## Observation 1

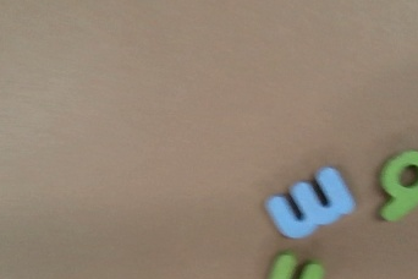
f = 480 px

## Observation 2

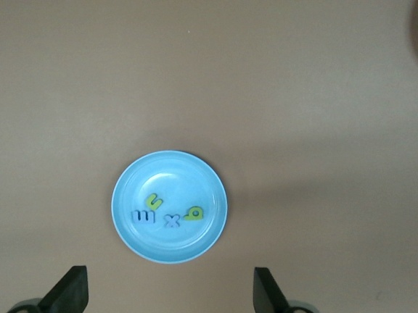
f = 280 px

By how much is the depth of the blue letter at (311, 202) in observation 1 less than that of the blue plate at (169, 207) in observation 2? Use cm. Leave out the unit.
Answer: 28.1
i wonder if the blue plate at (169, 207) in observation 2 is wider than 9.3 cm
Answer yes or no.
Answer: yes
